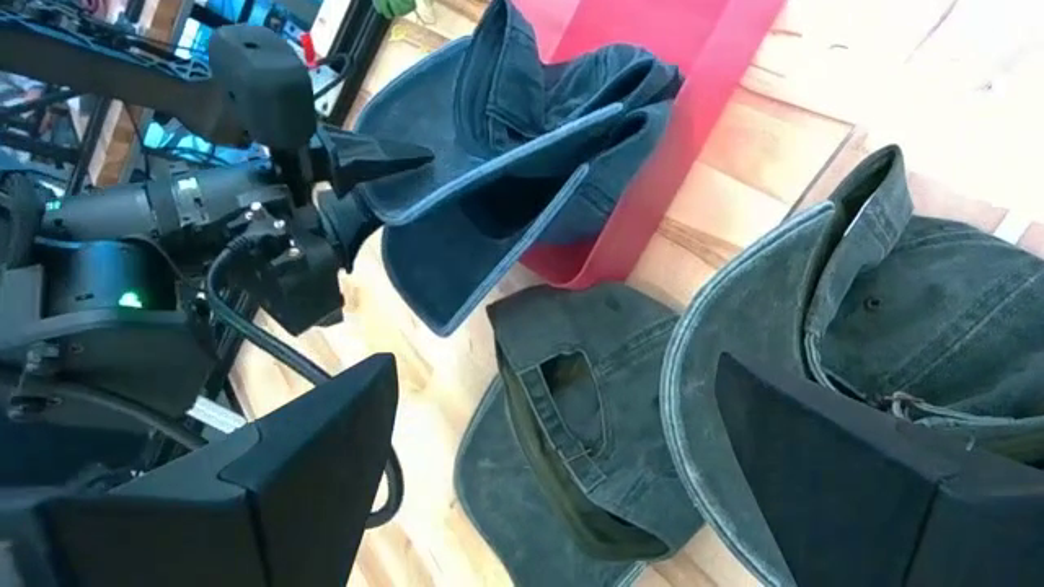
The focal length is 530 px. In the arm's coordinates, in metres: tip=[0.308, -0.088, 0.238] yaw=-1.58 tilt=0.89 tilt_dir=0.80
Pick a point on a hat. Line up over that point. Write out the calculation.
Hat: at (875, 300)
Spot straight below the gripper: (836, 399)
Error right in the image ≈ 0.028 m
Error up in the image ≈ 0.049 m
Image right, in the arm's axes = (cos(yaw), sin(yaw)) = (cos(-1.58), sin(-1.58)) = (-0.009, -1.000)
Image up, in the arm's axes = (-sin(yaw), cos(yaw)) = (1.000, -0.009)
Move = error right · image right + error up · image up = 0.028 · (-0.009, -1.000) + 0.049 · (1.000, -0.009) = (0.049, -0.028) m
New position = tip + move = (0.308, -0.088) + (0.049, -0.028) = (0.357, -0.116) m
Length of the move = √(0.049² + (-0.028)²) = 0.056 m
Lined up to begin with (within 0.02 m)? 0.056 ≥ 0.02, so no
